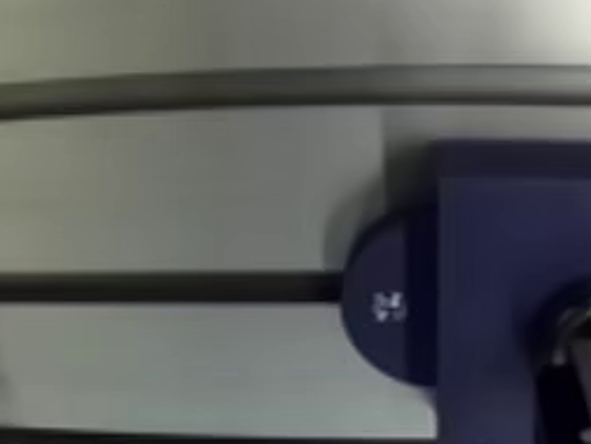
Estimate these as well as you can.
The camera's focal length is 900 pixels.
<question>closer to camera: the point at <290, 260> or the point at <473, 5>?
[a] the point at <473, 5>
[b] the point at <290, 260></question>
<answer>a</answer>
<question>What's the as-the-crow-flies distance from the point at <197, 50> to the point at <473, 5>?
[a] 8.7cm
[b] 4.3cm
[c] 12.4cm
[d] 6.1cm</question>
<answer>d</answer>
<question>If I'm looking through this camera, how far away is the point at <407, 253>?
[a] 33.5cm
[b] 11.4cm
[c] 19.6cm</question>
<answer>c</answer>
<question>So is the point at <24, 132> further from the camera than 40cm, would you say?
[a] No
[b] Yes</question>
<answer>a</answer>
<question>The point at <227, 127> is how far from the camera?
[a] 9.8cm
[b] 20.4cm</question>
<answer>b</answer>
